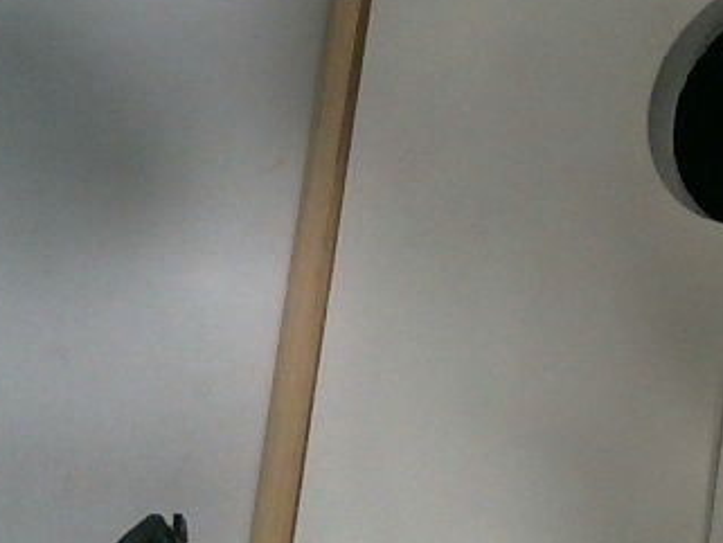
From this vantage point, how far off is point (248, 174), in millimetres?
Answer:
224
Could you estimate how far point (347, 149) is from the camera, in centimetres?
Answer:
22.6
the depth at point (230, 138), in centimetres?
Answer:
22.1
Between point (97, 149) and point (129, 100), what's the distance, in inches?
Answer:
0.5
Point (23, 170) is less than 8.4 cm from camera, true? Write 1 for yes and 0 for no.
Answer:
0
